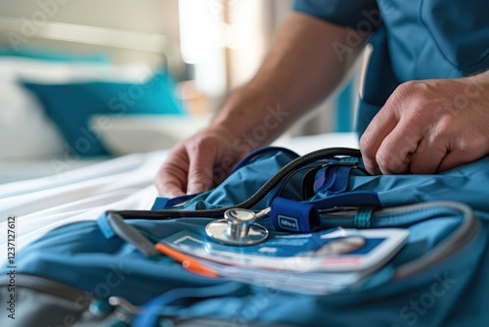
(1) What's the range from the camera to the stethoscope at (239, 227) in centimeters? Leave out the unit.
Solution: 67.6
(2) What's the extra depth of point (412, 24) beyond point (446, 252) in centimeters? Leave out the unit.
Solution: 46.5
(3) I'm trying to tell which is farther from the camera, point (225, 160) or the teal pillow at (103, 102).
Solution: teal pillow at (103, 102)
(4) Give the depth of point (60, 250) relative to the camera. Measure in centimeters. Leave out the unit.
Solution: 65.6
